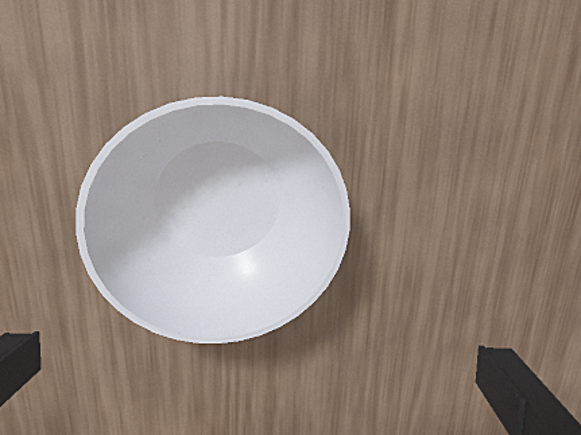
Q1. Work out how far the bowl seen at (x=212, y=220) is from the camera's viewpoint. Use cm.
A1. 24.9 cm

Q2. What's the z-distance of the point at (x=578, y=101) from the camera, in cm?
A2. 25.7 cm

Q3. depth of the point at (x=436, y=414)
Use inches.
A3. 12.9 in

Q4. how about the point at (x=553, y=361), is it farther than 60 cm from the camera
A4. no

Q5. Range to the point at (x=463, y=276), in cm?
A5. 28.9 cm

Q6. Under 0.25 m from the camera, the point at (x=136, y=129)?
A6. yes

